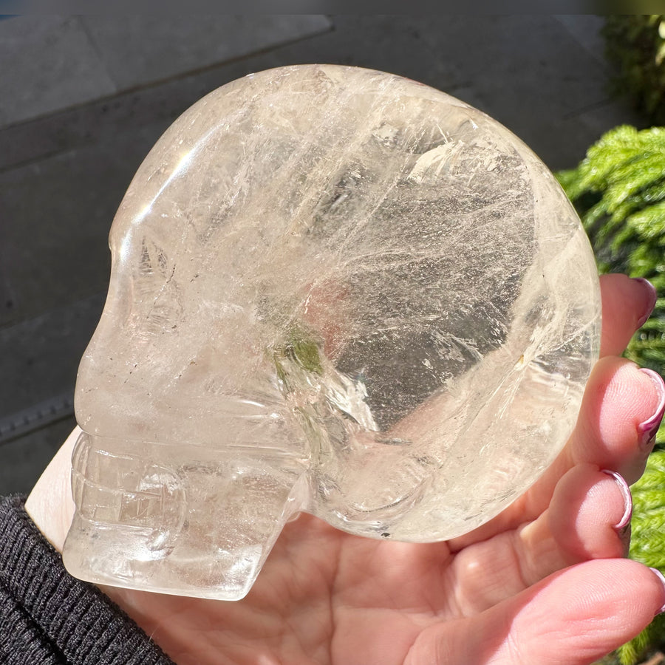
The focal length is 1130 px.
Prompt: camera to the crystal skull at (326, 331) distance pls
Response: The distance from the camera to the crystal skull at (326, 331) is 0.206 meters.

